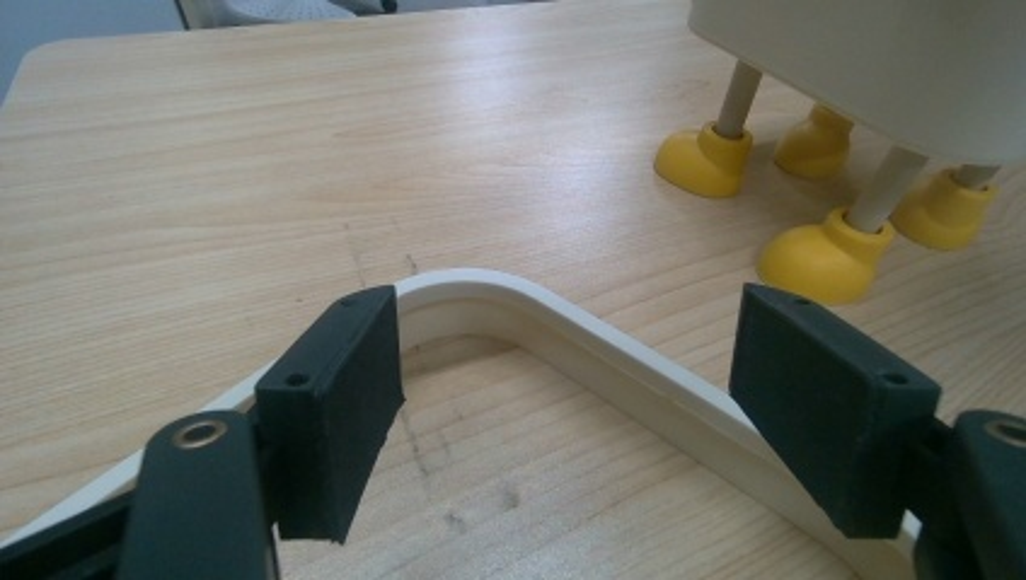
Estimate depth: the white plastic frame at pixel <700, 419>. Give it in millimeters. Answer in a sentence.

In this image, the depth of the white plastic frame at pixel <700, 419> is roughly 151 mm.

